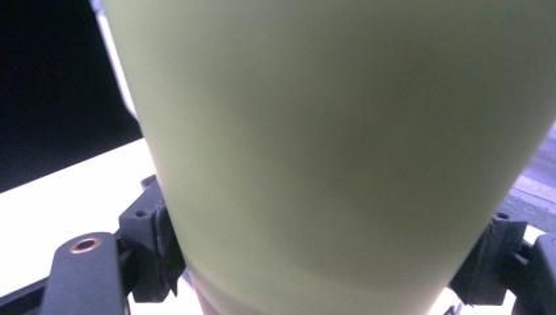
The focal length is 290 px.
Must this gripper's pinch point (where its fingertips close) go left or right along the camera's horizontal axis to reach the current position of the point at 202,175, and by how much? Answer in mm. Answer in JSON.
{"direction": "left", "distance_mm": 22}

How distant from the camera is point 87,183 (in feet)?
1.277

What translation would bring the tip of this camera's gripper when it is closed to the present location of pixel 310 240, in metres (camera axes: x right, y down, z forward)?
(-0.003, 0.009, -0.060)

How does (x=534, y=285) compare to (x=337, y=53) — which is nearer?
(x=337, y=53)

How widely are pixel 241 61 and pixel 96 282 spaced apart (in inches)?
2.00

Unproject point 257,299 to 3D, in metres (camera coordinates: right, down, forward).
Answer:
(-0.005, 0.034, 0.067)

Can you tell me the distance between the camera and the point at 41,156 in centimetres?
48.7

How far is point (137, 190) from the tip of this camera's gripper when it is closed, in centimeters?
33.2

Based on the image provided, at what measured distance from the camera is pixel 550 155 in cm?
163.1

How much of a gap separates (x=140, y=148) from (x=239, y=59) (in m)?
0.472

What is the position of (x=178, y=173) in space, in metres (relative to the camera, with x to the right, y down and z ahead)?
(-0.019, 0.003, 0.054)

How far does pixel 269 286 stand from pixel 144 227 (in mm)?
33

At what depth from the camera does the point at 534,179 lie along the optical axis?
1.470 metres

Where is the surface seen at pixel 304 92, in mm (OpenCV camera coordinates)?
(4, -8, 37)

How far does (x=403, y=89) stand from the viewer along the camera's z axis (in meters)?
0.035

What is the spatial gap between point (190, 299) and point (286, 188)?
0.271 metres

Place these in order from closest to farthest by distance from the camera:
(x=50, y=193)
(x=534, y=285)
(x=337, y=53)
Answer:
(x=337, y=53)
(x=534, y=285)
(x=50, y=193)

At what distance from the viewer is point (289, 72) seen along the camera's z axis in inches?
1.41

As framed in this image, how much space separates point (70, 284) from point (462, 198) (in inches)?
2.84

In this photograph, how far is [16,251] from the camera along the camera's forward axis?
11.96 inches

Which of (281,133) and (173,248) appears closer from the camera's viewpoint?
(281,133)

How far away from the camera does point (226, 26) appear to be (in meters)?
0.035

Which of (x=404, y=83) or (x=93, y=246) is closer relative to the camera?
(x=404, y=83)

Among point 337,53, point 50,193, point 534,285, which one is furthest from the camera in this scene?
point 50,193

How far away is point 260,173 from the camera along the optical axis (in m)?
0.046

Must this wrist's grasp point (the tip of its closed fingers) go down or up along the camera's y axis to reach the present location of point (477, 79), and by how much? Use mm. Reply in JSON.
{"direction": "up", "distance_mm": 16}

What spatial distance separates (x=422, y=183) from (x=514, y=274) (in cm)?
4.9
